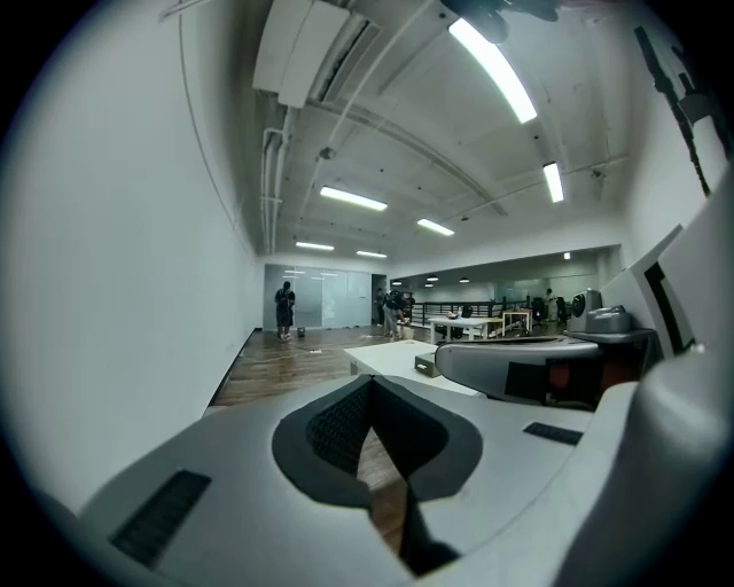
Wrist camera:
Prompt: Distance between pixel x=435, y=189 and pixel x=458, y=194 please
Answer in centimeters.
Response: The Euclidean distance from pixel x=435, y=189 to pixel x=458, y=194 measures 60.4 cm.

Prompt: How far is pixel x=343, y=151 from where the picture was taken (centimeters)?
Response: Pixel x=343, y=151 is at a depth of 250.4 cm.

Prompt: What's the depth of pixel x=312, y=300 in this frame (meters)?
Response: From the viewpoint of this photo, pixel x=312, y=300 is 6.009 m away.

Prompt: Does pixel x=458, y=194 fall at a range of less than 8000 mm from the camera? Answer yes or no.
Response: Yes

